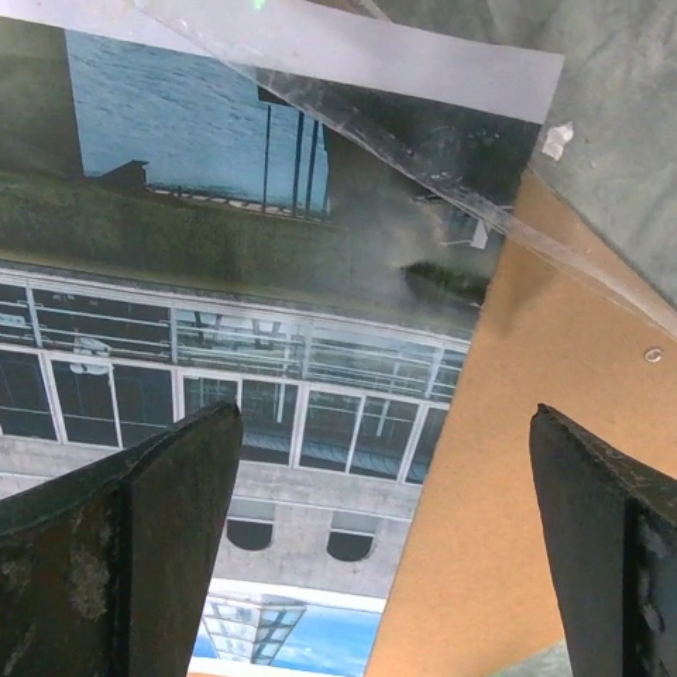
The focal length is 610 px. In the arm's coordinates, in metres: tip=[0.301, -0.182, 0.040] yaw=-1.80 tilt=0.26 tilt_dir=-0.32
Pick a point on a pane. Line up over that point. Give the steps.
Pane: at (332, 412)
Where the gripper would land: (383, 349)
Gap right in the image ≈ -0.017 m
Gap up in the image ≈ -0.024 m
Image right, in the arm's axes = (cos(yaw), sin(yaw)) = (cos(-1.80), sin(-1.80)) = (-0.227, -0.974)
Image up, in the arm's axes = (-sin(yaw), cos(yaw)) = (0.974, -0.227)
Move = gap right · image right + gap up · image up = -0.017 · (-0.227, -0.974) + (-0.024) · (0.974, -0.227) = (-0.020, 0.022) m
Target = tip + move = (0.301, -0.182) + (-0.020, 0.022) = (0.281, -0.160) m
Length of the move = √((-0.020)² + 0.022²) = 0.030 m
Lined up before moving (within 0.02 m)? 0.030 ≥ 0.02, so no
